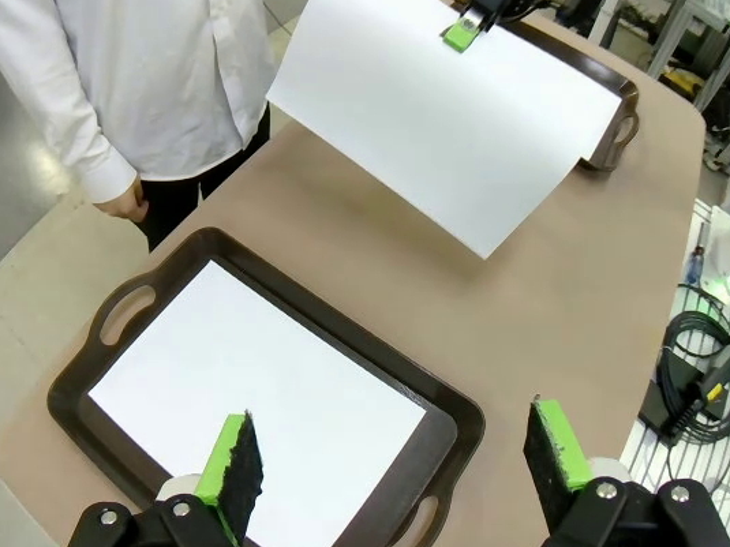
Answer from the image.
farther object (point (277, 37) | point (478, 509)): point (277, 37)
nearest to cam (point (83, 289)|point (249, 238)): point (249, 238)
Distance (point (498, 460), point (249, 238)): 38.4 cm
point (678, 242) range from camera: 66.2 cm
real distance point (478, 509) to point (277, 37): 223.2 cm
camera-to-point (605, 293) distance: 60.0 cm
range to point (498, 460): 48.8 cm
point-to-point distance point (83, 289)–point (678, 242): 160.9 cm
